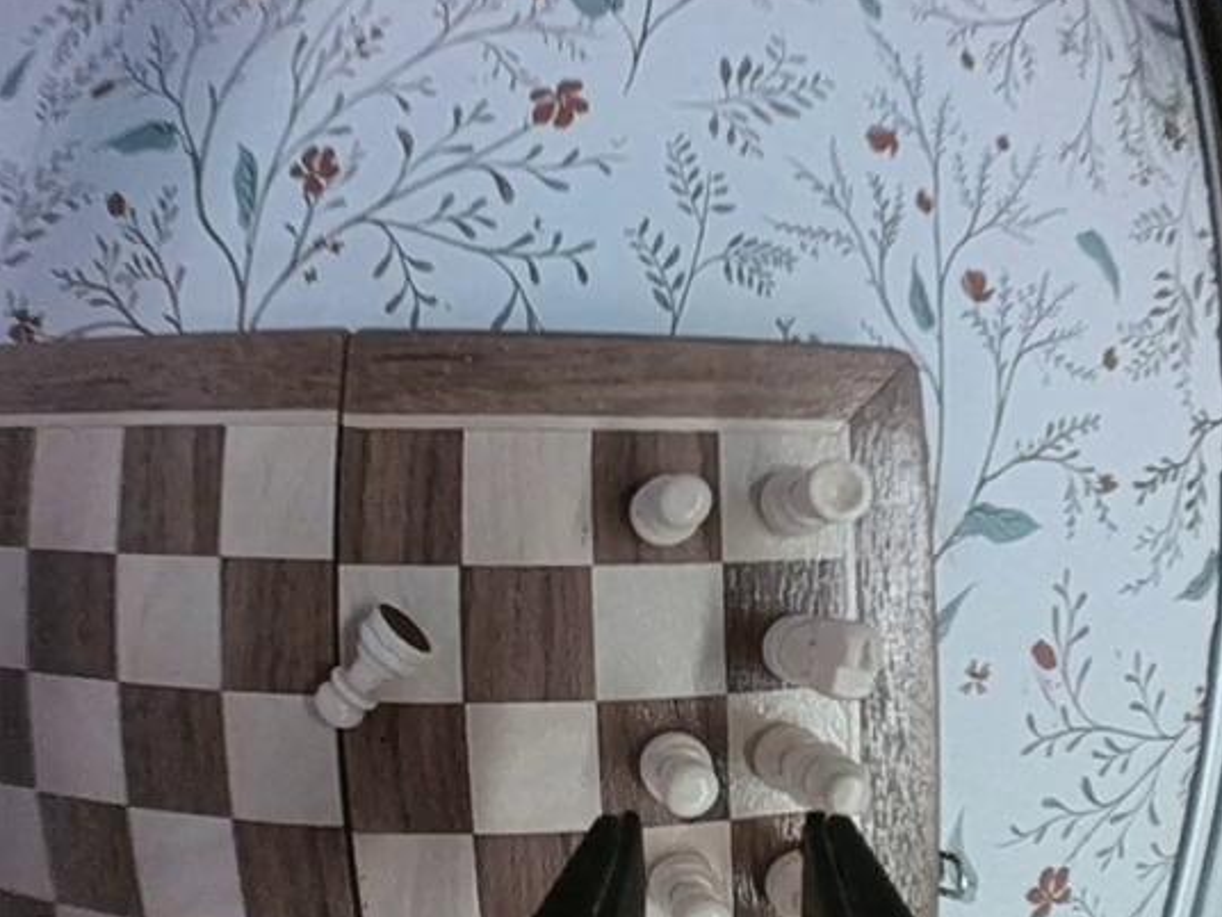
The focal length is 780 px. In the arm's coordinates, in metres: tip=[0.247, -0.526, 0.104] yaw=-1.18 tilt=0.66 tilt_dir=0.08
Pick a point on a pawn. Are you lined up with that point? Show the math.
Pawn: pixel (673, 502)
Spot straight below the gripper: (656, 756)
Gap right in the picture ≈ 0.003 m
Gap up in the picture ≈ 0.052 m
Picture right, in the arm's axes = (cos(yaw), sin(yaw)) = (cos(-1.18), sin(-1.18)) = (0.381, -0.925)
Picture up, in the arm's axes = (-sin(yaw), cos(yaw)) = (0.925, 0.381)
Move = gap right × picture right + gap up × picture up = 0.003 × (0.381, -0.925) + 0.052 × (0.925, 0.381) = (0.049, 0.017) m
Goal = tip + move = (0.247, -0.526) + (0.049, 0.017) = (0.296, -0.509) m
Distance to move = √(0.049² + 0.017²) = 0.052 m
Lined up (within 0.02 m)? 0.052 ≥ 0.02, so no
